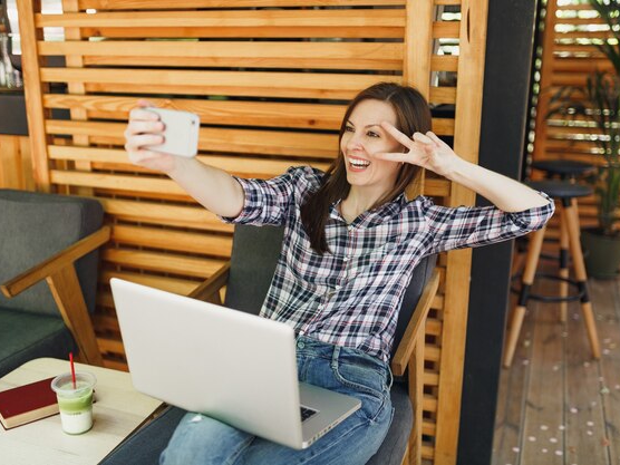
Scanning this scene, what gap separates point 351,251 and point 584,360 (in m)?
1.92

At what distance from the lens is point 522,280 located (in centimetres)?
334

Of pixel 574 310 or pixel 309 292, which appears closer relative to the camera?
pixel 309 292

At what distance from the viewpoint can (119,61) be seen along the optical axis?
2556mm

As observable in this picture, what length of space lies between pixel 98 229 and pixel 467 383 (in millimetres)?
1420

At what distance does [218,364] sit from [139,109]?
0.51m

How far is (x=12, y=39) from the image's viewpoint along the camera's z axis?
10.1 ft

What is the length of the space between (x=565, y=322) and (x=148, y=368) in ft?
9.36

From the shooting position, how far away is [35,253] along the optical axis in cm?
256

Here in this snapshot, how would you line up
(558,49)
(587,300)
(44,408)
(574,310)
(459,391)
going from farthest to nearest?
(558,49) → (574,310) → (587,300) → (459,391) → (44,408)

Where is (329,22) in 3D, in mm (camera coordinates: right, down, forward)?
(60, -643, 2204)

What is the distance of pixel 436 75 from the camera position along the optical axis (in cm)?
219

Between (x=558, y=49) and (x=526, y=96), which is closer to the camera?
(x=526, y=96)

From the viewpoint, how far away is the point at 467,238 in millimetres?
1867

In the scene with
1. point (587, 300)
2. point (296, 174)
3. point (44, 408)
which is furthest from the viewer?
point (587, 300)

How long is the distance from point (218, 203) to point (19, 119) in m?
1.47

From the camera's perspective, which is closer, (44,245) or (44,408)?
(44,408)

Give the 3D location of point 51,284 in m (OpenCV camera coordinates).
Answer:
(-0.86, 0.18, 2.39)

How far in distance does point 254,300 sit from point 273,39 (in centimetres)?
89

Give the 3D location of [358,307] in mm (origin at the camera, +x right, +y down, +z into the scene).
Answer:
(125, 192, 1849)

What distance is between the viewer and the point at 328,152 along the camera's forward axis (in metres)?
2.33

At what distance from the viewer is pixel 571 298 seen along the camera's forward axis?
3249 mm

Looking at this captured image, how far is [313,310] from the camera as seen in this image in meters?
1.92
